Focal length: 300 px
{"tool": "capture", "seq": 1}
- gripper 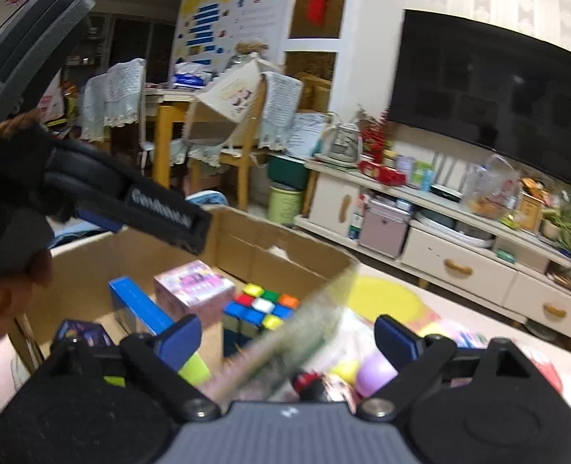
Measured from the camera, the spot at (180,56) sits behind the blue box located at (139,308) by 2.04 m.
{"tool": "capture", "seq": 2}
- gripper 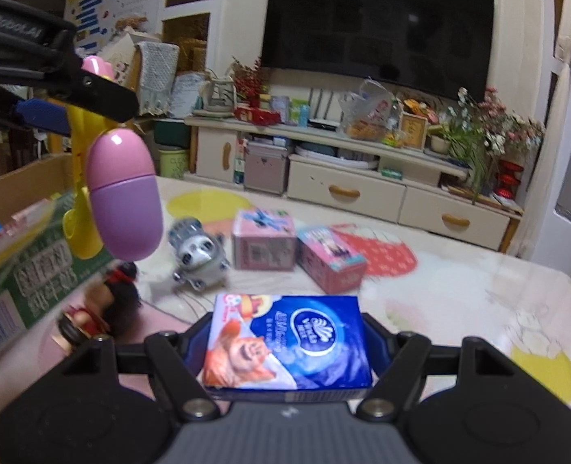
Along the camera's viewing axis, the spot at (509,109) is 1.12 m out.
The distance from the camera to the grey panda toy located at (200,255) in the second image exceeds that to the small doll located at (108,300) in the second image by 0.08 m.
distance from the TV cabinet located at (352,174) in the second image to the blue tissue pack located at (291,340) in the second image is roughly 1.22 m
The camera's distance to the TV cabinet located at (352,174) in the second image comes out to 1.26 m.
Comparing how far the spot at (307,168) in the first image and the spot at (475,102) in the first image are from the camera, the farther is the spot at (307,168) in the first image.
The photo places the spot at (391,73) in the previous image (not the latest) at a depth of 1.37 m.
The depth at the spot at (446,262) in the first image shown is 1.15 m.
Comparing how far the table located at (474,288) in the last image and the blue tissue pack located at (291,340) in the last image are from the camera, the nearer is the blue tissue pack.
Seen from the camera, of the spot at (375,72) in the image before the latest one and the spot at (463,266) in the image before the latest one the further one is the spot at (375,72) in the image before the latest one.
